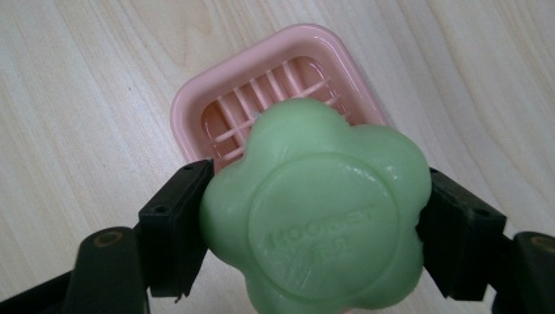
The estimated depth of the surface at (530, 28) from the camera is 15 cm.
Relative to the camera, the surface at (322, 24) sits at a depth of 15 cm.
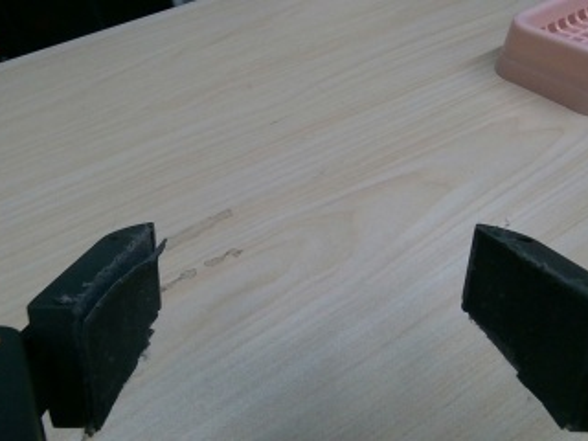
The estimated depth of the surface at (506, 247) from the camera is 9 cm.
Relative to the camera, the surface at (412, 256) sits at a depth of 18 cm.
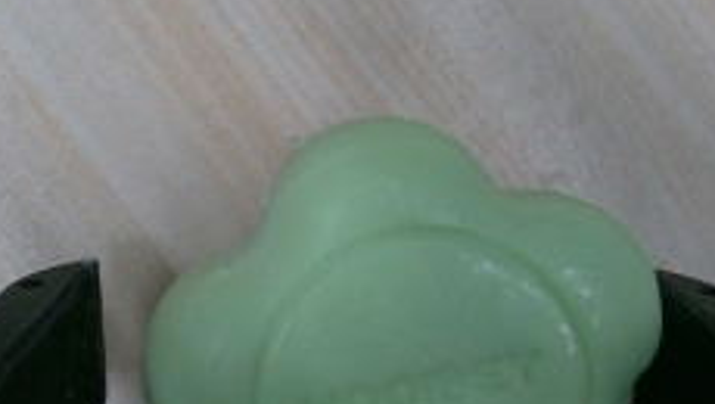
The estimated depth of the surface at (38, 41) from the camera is 11 cm.
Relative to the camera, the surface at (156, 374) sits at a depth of 8 cm.
